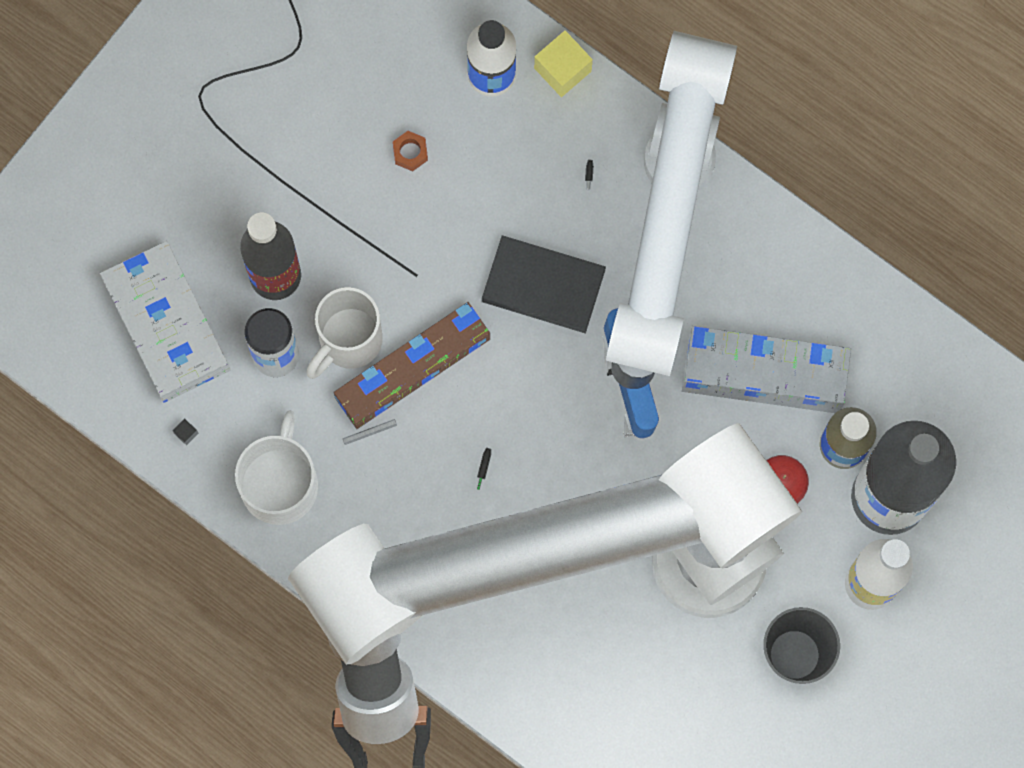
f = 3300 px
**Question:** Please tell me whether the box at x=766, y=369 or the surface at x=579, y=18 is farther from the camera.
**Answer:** The surface at x=579, y=18

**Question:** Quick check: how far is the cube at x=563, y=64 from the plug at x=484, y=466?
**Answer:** 0.47 m

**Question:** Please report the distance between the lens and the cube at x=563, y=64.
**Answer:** 3.80 m

